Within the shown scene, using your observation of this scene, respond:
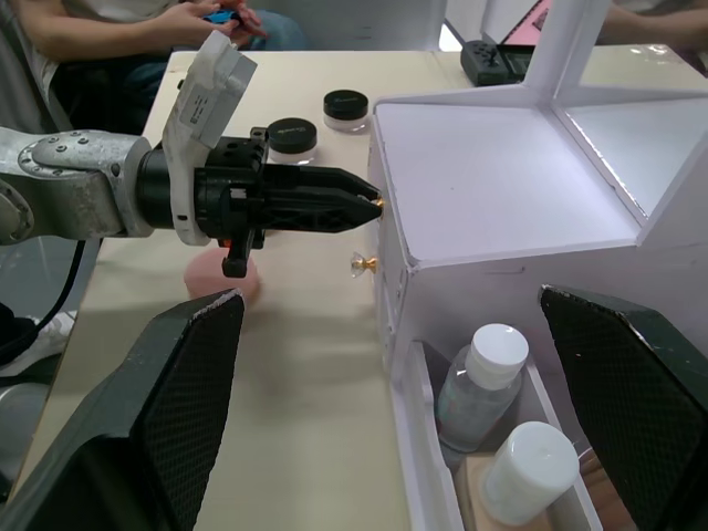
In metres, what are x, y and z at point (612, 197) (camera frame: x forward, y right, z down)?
(0.251, 0.147, -0.037)

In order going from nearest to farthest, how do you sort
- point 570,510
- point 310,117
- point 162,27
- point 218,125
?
1. point 570,510
2. point 218,125
3. point 310,117
4. point 162,27

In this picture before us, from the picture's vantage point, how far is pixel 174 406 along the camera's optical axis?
0.065m

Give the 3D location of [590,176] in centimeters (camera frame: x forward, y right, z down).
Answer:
(26.8, 14.4, -5.2)

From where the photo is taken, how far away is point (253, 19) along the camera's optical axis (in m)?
0.915

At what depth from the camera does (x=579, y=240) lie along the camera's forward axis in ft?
0.748

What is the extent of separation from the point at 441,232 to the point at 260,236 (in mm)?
119

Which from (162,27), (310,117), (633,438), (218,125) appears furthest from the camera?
(162,27)

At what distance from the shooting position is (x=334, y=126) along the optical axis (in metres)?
0.534

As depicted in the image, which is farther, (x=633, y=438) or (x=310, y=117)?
(x=310, y=117)

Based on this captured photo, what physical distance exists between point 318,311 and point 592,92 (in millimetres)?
280

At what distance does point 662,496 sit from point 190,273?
1.116 ft

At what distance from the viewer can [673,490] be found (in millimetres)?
63

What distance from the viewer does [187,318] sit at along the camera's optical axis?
76 millimetres

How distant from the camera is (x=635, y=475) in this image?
71 millimetres

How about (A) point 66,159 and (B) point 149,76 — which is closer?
(A) point 66,159

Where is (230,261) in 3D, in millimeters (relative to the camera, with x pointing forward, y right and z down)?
(262, -76, 0)

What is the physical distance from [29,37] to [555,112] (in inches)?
41.00

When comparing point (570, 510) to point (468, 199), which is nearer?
point (570, 510)

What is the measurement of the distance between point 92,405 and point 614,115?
0.371 metres

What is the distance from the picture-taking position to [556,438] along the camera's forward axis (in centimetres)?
16.5

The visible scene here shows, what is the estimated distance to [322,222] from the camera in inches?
10.75

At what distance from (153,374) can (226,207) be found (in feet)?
0.648
